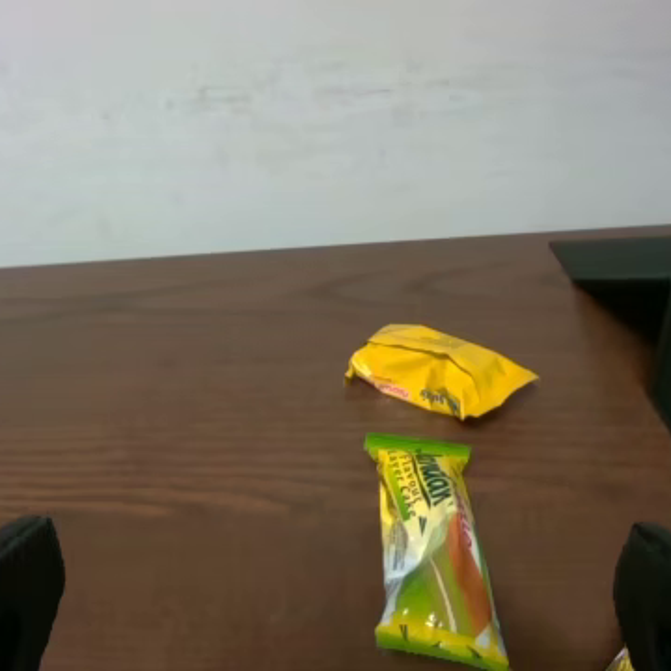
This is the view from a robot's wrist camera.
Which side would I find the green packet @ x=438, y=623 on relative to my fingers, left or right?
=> right
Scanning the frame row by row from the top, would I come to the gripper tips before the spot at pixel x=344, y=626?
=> yes
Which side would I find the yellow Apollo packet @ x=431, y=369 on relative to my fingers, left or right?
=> right
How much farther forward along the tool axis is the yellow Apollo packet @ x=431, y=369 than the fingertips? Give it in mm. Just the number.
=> 260
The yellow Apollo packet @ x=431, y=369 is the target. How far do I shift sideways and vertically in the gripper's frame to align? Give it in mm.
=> right 60 / down 113
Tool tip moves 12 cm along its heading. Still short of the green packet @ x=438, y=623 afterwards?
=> no
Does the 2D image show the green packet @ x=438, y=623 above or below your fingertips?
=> below
